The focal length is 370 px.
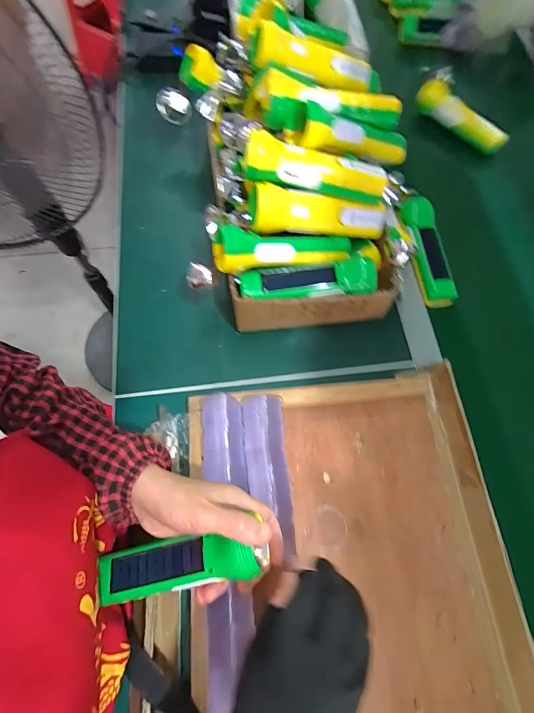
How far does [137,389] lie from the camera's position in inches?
19.05

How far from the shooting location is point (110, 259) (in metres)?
1.527

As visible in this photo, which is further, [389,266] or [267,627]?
[389,266]

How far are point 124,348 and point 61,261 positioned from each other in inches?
44.71

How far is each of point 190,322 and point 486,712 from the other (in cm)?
53.8

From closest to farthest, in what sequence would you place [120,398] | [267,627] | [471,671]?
[267,627] < [471,671] < [120,398]

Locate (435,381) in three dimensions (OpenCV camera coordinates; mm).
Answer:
(212, 33, 457)

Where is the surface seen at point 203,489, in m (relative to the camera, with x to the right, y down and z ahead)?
(-0.053, 0.116, 0.318)

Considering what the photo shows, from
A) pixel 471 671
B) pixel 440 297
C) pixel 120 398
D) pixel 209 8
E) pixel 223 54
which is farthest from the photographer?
pixel 209 8

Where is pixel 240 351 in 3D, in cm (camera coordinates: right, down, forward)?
(-3.4, -0.5, 50.7)

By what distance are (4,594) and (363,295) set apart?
421 millimetres

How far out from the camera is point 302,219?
0.443 m

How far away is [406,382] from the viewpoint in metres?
0.467

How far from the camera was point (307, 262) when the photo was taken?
18.24 inches

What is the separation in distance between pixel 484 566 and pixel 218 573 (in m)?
0.289

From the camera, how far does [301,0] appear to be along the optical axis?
0.552 m

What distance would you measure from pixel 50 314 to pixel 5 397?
127.7 cm

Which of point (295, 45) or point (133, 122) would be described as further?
point (133, 122)

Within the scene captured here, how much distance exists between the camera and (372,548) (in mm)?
398

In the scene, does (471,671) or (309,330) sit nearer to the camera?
(471,671)

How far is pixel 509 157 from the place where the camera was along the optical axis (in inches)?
39.11

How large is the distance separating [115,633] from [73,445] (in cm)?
16.8

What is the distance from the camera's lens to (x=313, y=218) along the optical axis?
1.464 feet
